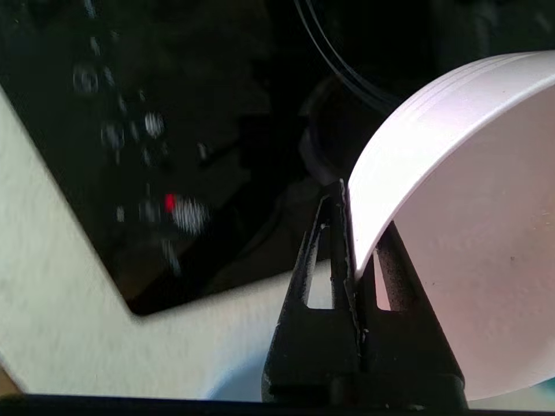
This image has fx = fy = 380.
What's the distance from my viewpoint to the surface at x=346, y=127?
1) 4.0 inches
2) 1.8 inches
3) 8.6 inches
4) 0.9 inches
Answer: 3
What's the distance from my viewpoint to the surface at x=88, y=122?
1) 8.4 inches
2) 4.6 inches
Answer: 1
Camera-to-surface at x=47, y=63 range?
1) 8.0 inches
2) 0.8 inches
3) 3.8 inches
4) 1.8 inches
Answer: 1
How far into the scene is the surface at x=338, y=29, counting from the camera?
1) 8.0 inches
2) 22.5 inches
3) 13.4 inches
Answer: 1
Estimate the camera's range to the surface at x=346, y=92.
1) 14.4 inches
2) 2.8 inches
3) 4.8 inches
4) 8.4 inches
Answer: 4
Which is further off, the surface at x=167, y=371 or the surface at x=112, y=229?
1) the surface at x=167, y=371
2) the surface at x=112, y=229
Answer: 1
